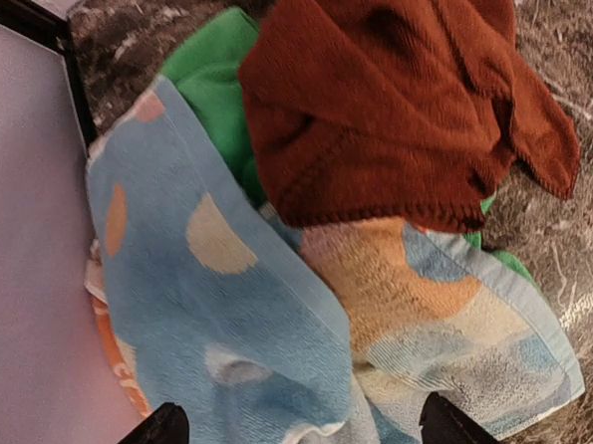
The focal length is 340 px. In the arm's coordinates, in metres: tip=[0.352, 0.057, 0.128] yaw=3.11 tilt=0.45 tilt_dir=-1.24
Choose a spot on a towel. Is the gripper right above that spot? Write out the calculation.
Towel: at (389, 107)
Going straight down, the gripper lands at: (329, 348)
Gap right in the image ≈ 0.027 m
Gap up in the image ≈ 0.099 m
Image right, in the arm's axes = (cos(yaw), sin(yaw)) = (cos(3.11), sin(3.11)) = (-1.000, 0.032)
Image up, in the arm's axes = (-sin(yaw), cos(yaw)) = (-0.032, -1.000)
Move = gap right × image right + gap up × image up = 0.027 × (-1.000, 0.032) + 0.099 × (-0.032, -1.000) = (-0.030, -0.098) m
New position = tip + move = (0.352, 0.057) + (-0.030, -0.098) = (0.322, -0.041) m
Length of the move = √((-0.030)² + (-0.098)²) = 0.102 m
Lined up (within 0.02 m)? 0.102 ≥ 0.02, so no
